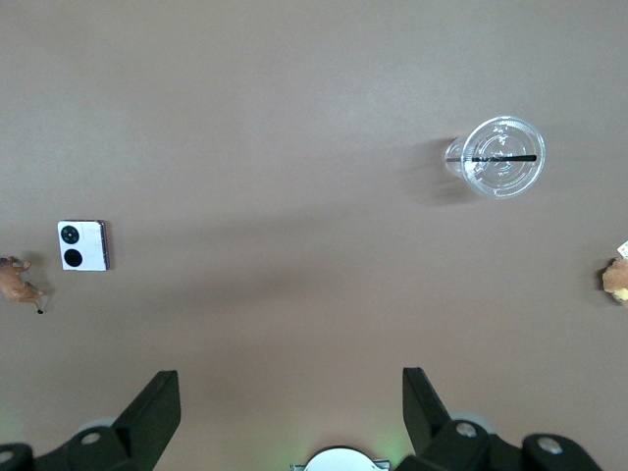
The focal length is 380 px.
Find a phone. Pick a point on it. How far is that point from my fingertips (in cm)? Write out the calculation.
Where the fingertips would meet: at (291, 375), depth ≈ 16.4 cm
Phone: at (83, 246), depth ≈ 62.7 cm
Forward = object depth - fingertip depth = 62.7 - 16.4 = 46.3 cm
Right of the fingertips ≈ -37.6 cm
Down from the fingertips ≈ -4.4 cm
Total distance = √(forward² + right² + down²) = √(46.3² + (-37.6)² + (-4.4)²) = 59.8 cm
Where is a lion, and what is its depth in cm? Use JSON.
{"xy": [18, 283], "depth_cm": 62.7}
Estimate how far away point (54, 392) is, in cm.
70.9
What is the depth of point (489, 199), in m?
0.595
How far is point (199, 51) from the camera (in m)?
0.566
